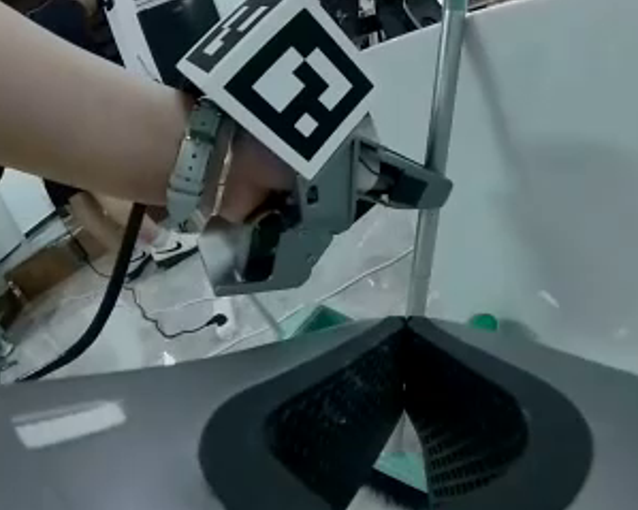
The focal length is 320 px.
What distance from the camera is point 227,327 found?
38.82 inches

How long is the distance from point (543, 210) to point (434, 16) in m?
2.501

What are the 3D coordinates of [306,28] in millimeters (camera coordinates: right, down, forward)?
(-13, -112, 140)

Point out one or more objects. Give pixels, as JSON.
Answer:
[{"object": "broom handle", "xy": [442, 82]}]

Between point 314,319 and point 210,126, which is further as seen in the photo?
point 314,319

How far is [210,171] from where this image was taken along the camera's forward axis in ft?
0.616

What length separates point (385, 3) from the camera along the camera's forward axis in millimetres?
1944

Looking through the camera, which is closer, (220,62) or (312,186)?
(220,62)

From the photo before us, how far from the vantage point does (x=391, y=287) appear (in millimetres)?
829

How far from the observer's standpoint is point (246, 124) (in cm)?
15.4

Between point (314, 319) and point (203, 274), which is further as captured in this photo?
point (203, 274)

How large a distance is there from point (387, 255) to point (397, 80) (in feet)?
2.132

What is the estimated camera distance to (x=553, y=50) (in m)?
0.149

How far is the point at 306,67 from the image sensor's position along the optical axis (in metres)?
0.149

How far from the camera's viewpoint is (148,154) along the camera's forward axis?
0.181 meters

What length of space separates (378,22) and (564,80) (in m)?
2.622

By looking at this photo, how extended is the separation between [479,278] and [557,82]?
1.046 ft

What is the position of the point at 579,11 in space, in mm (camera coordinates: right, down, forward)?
(156, -147, 117)
